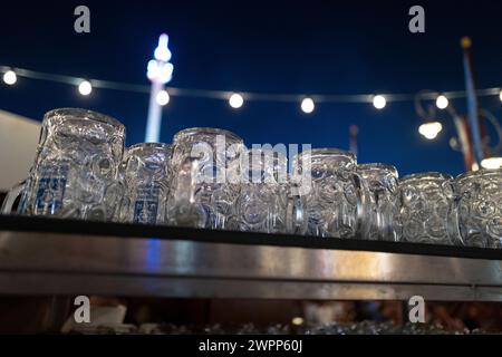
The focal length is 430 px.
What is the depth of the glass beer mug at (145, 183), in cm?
87.4
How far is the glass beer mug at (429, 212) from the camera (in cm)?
100.2
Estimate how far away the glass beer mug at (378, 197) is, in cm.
92.9
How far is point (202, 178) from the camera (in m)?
0.812
